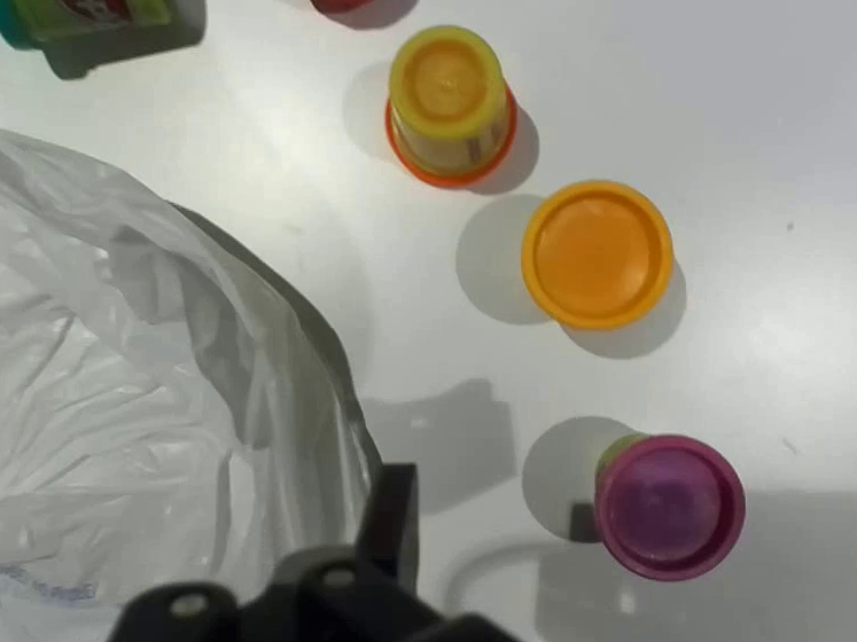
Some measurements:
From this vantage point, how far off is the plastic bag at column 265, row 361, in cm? Around 28.0 centimetres
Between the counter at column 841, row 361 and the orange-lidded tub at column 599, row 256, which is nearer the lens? The orange-lidded tub
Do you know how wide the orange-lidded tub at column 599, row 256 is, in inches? Around 2.0 inches
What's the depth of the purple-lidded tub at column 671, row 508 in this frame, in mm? Around 282 millimetres
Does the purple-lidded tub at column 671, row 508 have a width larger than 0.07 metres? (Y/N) N
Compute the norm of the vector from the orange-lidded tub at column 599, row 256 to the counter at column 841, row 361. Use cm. Around 12.3 centimetres
